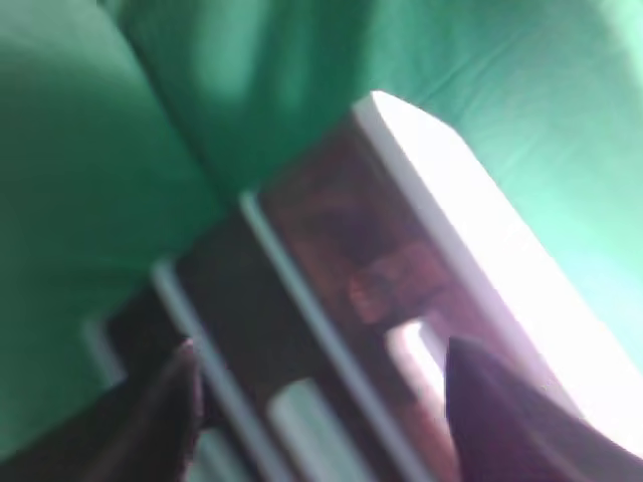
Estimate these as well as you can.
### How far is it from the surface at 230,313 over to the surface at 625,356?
About 33.3 centimetres

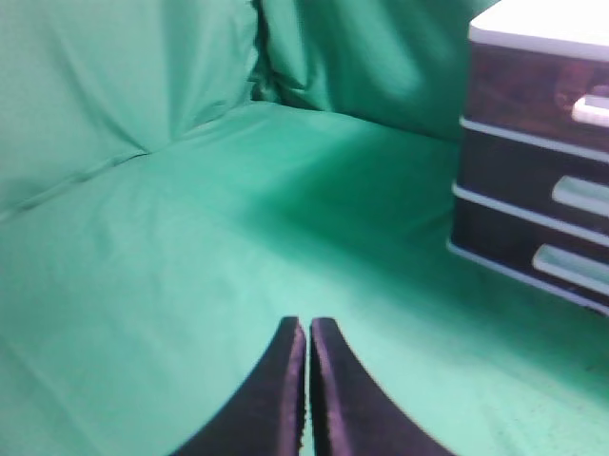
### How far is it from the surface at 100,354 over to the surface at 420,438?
About 57.4 centimetres

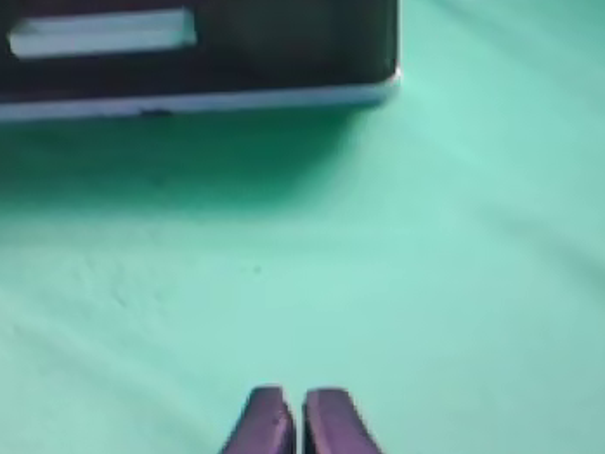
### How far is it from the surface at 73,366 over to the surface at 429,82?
About 28.8 centimetres

